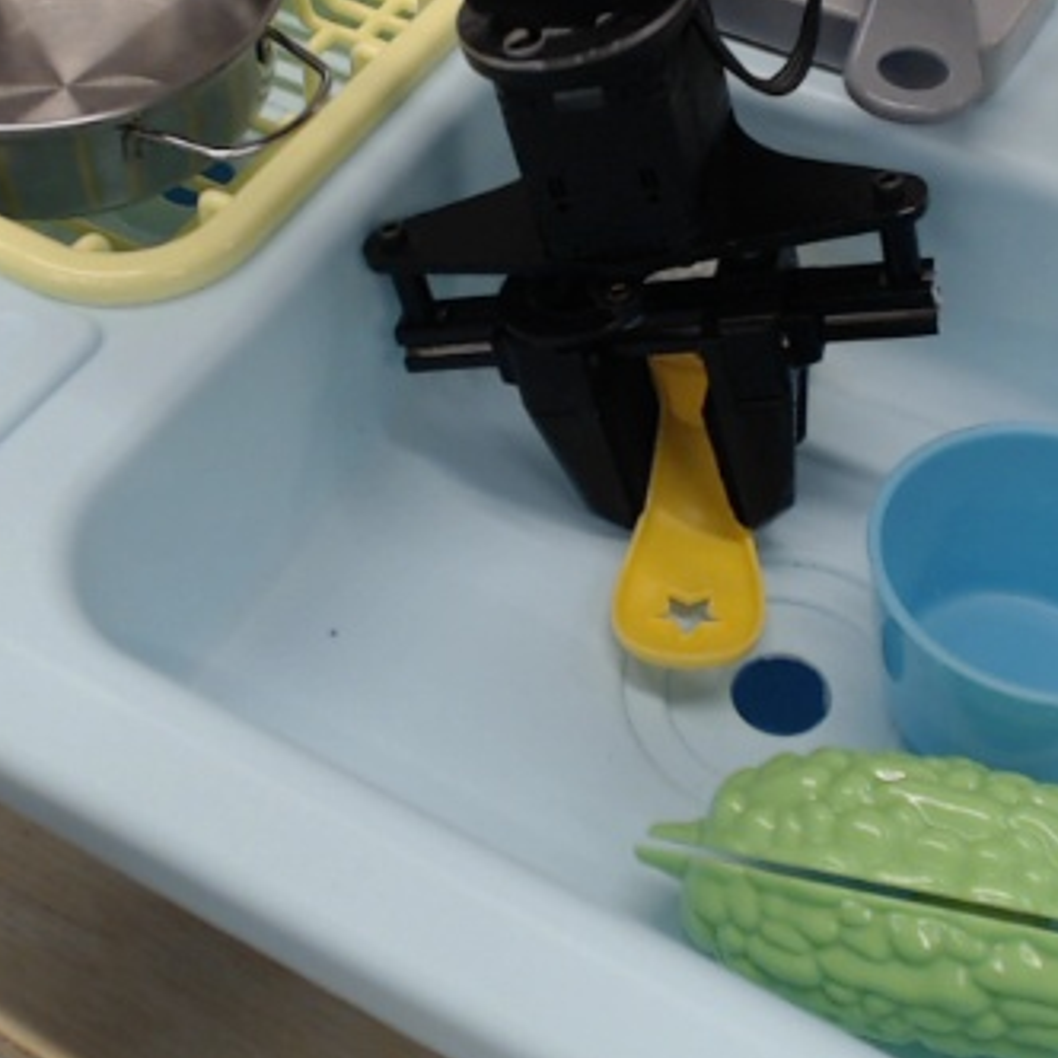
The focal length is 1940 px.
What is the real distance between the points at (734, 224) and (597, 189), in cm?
2.6
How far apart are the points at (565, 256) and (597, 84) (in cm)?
3.7
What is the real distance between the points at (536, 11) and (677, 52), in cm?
2.8
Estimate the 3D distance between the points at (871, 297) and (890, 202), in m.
0.019
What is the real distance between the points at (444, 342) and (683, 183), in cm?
6.4
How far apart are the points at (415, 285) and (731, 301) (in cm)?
5.9
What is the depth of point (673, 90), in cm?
31.9
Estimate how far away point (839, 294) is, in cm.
34.2
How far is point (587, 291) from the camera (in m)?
0.361
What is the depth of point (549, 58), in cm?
30.4
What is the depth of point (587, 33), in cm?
30.7
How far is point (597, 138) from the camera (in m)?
0.321
